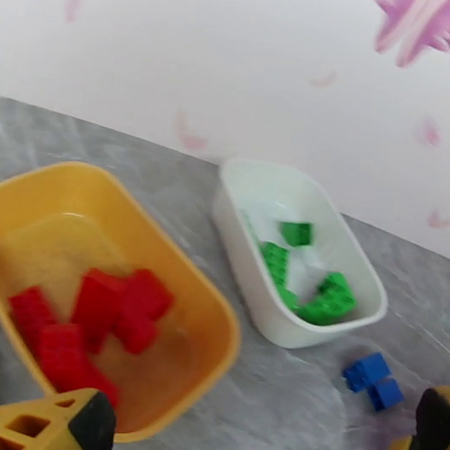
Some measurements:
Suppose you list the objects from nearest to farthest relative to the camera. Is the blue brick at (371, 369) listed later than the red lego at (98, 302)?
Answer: yes
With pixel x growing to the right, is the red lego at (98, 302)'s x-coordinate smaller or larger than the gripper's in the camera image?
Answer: smaller
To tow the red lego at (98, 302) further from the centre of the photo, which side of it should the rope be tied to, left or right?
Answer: left
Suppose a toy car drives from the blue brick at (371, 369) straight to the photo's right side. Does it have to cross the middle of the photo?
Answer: no
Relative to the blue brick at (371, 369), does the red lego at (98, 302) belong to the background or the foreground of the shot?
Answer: the foreground
